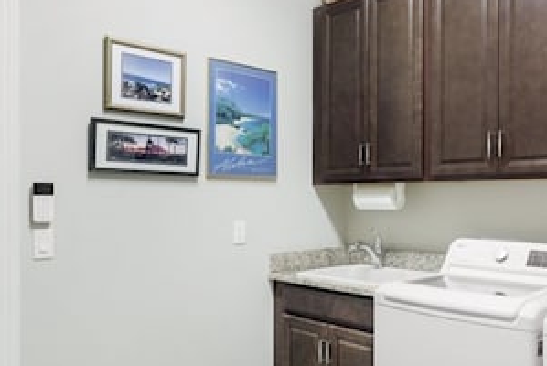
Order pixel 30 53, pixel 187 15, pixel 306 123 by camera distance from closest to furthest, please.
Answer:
pixel 30 53 < pixel 187 15 < pixel 306 123

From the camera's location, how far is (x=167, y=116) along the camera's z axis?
2.52m

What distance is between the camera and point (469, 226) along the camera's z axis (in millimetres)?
2706

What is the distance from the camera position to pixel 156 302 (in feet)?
8.16

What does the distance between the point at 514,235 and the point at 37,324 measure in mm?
2135

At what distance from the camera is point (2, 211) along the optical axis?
207 cm

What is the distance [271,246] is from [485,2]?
1.59 meters

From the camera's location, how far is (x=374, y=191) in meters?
2.90

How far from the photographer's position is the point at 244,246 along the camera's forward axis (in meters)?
2.82

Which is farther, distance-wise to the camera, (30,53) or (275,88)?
(275,88)

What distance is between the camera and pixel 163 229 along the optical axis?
2.52 meters

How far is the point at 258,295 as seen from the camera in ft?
9.45

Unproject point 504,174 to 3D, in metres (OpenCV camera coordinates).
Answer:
(0.99, -0.03, 2.22)

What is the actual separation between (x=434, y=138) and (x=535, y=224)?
630mm

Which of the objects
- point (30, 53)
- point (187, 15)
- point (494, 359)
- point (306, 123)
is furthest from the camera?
point (306, 123)

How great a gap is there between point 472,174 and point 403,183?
0.57 m

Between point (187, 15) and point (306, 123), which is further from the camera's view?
point (306, 123)

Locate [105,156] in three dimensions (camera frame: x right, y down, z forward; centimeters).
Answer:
(-69, -10, 231)

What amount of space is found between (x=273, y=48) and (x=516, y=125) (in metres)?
1.38

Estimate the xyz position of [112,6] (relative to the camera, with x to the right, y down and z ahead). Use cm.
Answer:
(-67, -74, 240)

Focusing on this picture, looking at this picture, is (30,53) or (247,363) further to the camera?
(247,363)

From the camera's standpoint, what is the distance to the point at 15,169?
211 centimetres

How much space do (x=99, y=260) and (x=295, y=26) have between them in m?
1.67
